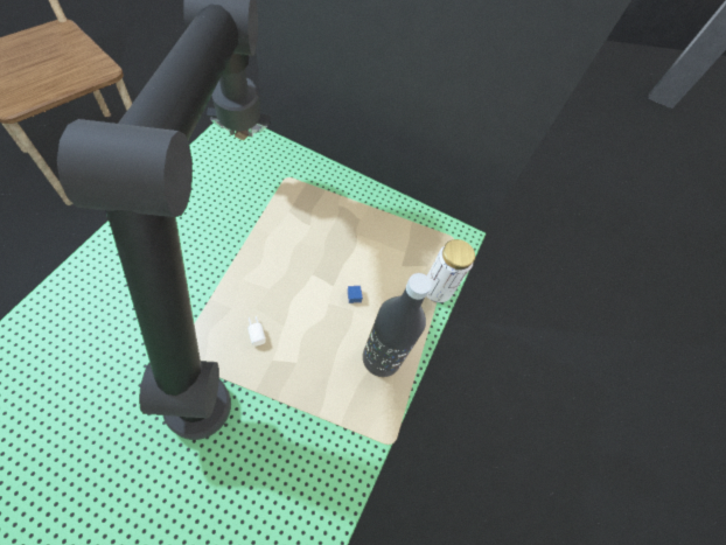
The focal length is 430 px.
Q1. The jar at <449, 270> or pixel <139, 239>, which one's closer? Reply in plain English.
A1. That would be pixel <139, 239>.

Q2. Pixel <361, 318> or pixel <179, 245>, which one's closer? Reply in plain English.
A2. That would be pixel <179, 245>.

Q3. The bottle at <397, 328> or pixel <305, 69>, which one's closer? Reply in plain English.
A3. That would be the bottle at <397, 328>.

